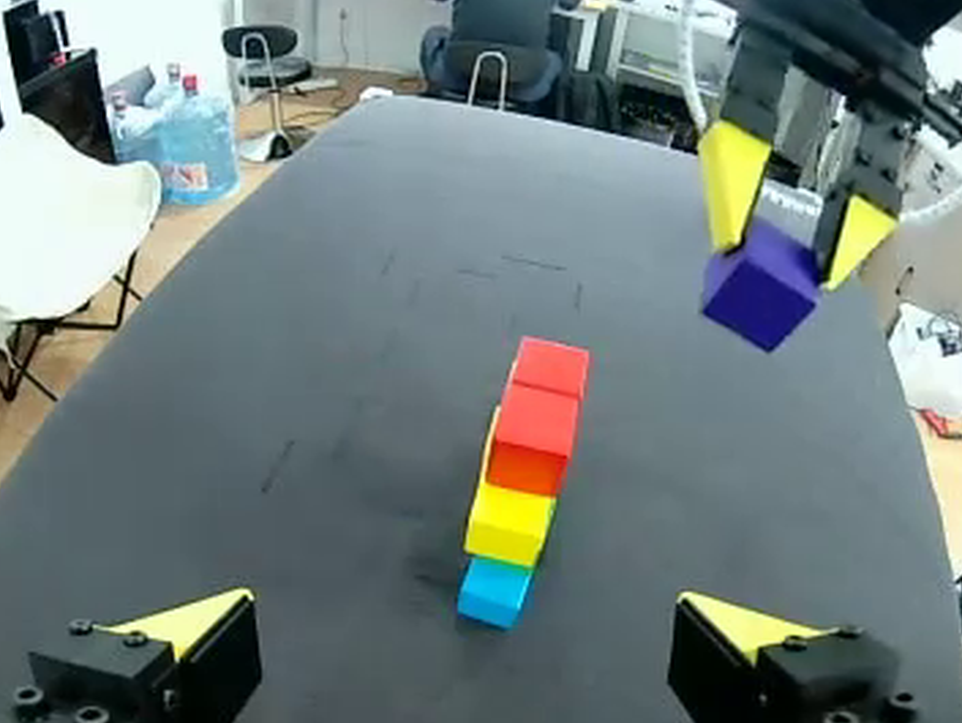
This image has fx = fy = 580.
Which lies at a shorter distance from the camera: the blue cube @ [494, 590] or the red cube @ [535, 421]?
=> The red cube.
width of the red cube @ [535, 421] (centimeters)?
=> 3.0 cm.
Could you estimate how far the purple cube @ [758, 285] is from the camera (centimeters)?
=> 16.0 cm.
